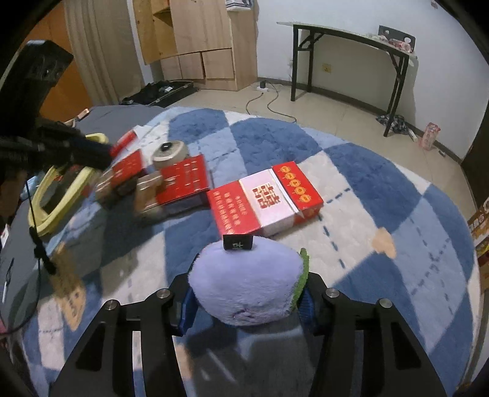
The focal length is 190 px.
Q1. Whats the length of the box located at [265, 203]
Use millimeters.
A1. 99 mm.

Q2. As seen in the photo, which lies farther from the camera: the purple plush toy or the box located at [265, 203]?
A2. The box.

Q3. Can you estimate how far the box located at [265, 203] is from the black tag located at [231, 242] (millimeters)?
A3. 96 mm.

